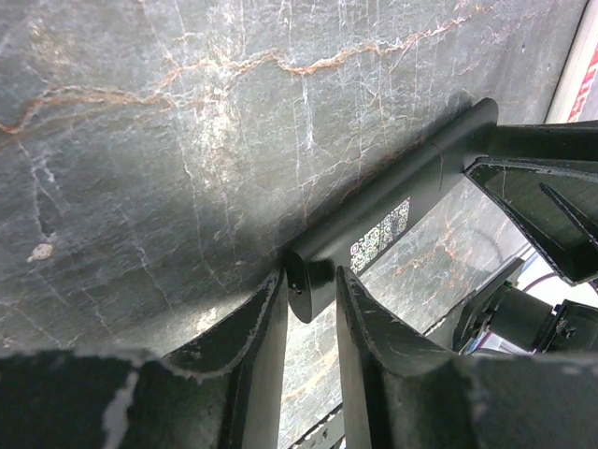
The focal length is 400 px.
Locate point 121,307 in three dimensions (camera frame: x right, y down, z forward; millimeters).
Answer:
(-46, 22, 107)

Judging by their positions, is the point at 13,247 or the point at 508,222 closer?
the point at 13,247

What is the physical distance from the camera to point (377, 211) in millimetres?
161

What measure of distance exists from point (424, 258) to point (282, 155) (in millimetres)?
167

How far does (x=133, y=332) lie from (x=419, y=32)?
0.143 m

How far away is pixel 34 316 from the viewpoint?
0.091 meters

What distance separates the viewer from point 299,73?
0.117 m

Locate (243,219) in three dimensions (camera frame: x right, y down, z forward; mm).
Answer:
(-17, -2, 126)

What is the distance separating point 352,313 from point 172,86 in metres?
0.067

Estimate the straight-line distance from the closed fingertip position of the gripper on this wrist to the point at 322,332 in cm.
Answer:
5.9

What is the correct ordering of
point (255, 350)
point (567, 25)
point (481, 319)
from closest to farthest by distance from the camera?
1. point (255, 350)
2. point (567, 25)
3. point (481, 319)

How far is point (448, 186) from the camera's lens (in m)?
0.204

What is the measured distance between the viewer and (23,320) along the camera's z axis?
3.52 inches

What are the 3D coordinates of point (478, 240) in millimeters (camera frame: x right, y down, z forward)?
(157, 14, 345)

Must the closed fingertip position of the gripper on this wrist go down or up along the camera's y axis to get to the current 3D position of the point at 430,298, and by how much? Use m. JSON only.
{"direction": "down", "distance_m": 0.039}

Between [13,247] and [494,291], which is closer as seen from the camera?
[13,247]

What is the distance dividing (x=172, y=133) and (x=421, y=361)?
0.242ft

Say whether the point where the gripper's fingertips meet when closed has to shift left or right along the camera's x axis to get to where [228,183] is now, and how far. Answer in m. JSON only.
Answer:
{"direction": "left", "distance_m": 0.024}

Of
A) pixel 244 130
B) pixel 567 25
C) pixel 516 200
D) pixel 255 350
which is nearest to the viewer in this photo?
pixel 255 350

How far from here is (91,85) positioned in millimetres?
80

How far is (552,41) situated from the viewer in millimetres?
274

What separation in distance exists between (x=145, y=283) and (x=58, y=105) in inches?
1.96

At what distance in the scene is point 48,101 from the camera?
0.076 m

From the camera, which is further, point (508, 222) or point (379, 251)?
point (508, 222)

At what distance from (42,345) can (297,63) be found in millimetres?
97

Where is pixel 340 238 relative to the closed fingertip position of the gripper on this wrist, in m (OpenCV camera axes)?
(0.011, -0.014, 0.001)

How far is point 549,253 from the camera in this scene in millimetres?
201
